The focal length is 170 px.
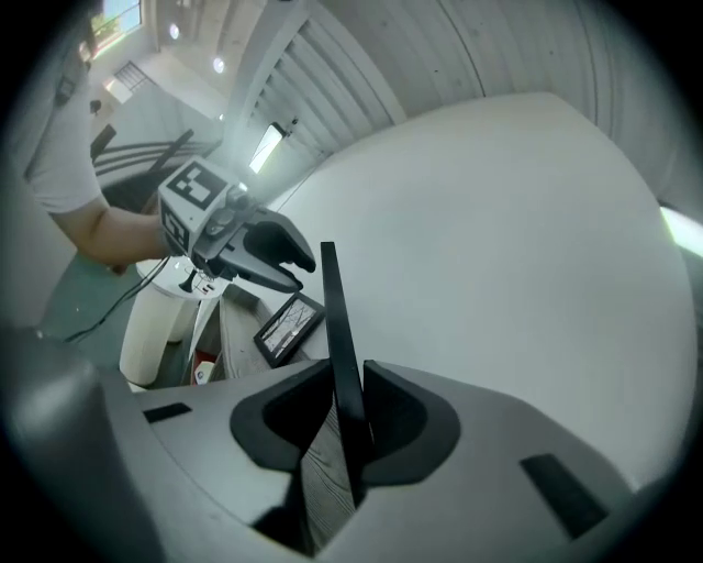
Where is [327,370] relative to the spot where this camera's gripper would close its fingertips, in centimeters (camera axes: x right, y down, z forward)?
(-0.8, 0.4, -1.1)

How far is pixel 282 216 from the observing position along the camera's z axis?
210 mm

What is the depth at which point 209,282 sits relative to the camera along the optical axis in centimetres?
115.8

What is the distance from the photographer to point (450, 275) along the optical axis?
0.220 metres

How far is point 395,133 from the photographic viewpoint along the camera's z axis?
2.663 ft

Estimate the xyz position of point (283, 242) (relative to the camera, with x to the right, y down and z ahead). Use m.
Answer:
(-0.092, -0.050, 0.212)

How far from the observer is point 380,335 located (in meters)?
0.235

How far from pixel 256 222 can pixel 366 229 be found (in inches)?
10.83

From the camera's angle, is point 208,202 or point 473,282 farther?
point 473,282

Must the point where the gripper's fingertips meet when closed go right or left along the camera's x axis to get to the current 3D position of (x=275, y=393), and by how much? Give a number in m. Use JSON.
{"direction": "left", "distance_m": 0.025}

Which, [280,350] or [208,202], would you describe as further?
[280,350]

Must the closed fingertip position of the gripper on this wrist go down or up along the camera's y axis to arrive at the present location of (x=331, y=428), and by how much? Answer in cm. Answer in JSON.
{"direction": "down", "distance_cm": 12.4}

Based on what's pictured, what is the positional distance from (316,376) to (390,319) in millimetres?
173

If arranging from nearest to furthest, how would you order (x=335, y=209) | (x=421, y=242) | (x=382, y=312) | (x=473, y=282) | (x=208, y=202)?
1. (x=208, y=202)
2. (x=473, y=282)
3. (x=382, y=312)
4. (x=421, y=242)
5. (x=335, y=209)

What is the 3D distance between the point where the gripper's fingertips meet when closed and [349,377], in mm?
14

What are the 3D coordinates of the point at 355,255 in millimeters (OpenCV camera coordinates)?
(7, -54, 373)

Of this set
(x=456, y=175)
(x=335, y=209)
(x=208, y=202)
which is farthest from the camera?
(x=335, y=209)

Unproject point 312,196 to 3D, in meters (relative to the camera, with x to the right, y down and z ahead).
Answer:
(-0.244, -0.509, 0.942)

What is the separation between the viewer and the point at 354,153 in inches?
40.87

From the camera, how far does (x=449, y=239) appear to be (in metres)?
0.251

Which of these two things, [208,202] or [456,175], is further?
[456,175]

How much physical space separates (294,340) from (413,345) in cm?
21.2

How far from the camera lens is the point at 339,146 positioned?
154.8 cm

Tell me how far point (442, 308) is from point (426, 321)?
0.027 m

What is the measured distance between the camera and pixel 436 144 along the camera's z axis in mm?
460

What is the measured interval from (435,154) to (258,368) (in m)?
0.718

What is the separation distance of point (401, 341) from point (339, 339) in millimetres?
134
